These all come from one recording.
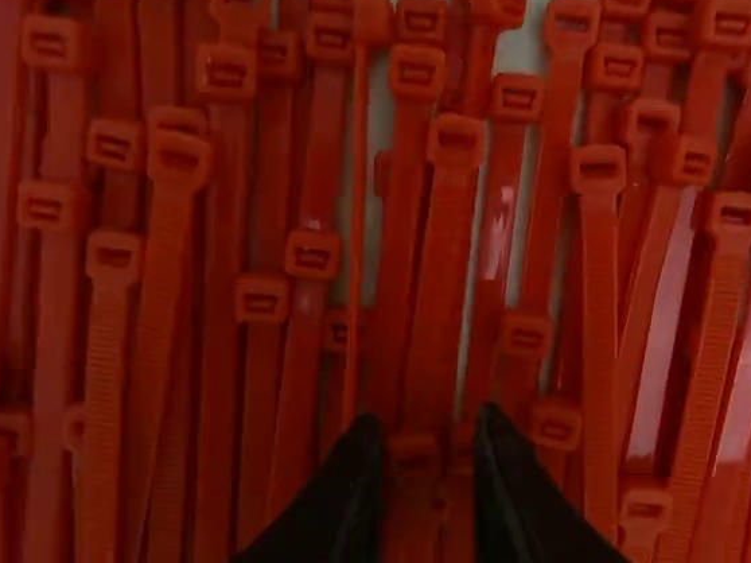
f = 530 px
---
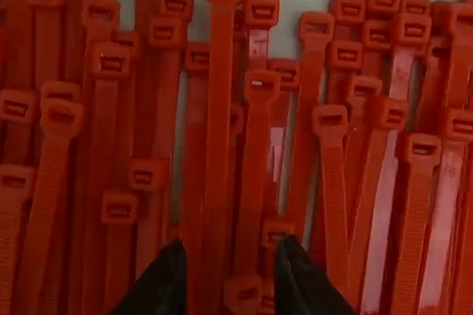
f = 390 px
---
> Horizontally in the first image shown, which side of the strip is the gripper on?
Right.
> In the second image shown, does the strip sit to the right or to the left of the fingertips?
Right.
